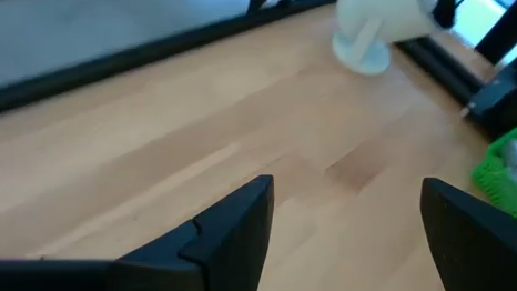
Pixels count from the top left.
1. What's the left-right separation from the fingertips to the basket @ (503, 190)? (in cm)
24.4 cm right
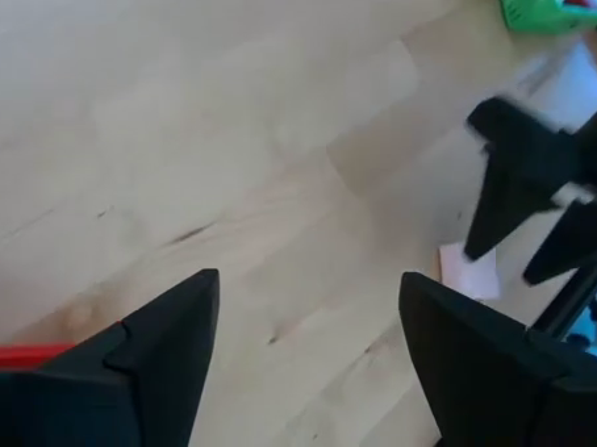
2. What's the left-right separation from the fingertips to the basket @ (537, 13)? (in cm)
24.9 cm right
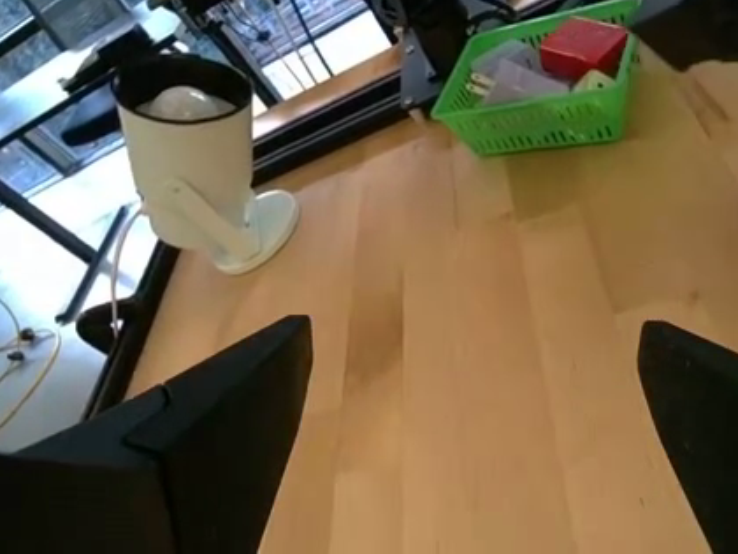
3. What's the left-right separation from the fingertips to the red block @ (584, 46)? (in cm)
11.0 cm right
